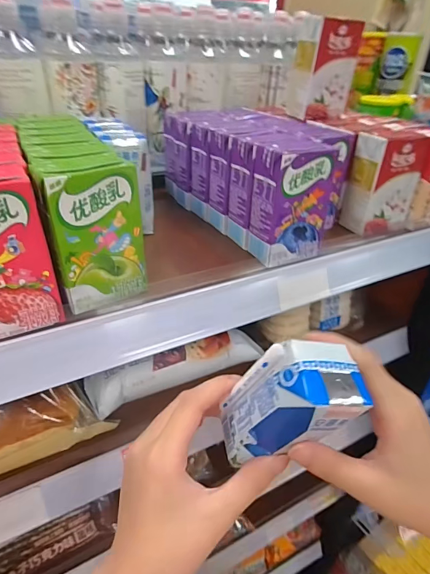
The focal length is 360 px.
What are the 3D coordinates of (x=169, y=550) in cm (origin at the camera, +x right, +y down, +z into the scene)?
(-2.7, 15.3, 21.0)

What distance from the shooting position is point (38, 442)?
0.349 m

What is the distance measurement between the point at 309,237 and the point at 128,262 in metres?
0.178

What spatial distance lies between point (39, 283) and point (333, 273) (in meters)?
0.276

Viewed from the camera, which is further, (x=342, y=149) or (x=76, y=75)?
(x=76, y=75)

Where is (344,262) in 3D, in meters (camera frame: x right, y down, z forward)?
(0.137, -0.026, 0.382)

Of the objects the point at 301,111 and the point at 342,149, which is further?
the point at 301,111

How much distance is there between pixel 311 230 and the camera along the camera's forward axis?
35.3 cm

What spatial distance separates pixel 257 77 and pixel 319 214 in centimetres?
34.0

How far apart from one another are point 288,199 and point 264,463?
0.214 meters

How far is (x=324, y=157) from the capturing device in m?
0.316

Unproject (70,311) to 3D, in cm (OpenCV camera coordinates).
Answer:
(-11.1, 1.9, 27.8)

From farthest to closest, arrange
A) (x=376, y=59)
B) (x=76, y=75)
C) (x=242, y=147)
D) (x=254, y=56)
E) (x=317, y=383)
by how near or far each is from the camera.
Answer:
(x=376, y=59) > (x=254, y=56) > (x=76, y=75) > (x=242, y=147) > (x=317, y=383)

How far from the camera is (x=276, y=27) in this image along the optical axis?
550 millimetres

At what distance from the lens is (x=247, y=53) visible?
0.546 meters

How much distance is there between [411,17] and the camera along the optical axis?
1.877 m

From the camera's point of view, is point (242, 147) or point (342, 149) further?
point (342, 149)

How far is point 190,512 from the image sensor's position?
216 millimetres

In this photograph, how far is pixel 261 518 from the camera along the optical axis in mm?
696

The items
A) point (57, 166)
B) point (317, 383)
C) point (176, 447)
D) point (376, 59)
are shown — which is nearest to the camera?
point (317, 383)

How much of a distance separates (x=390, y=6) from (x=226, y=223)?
2245 mm

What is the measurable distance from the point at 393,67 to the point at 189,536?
88.3 cm

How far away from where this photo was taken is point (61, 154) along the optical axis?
0.914 feet
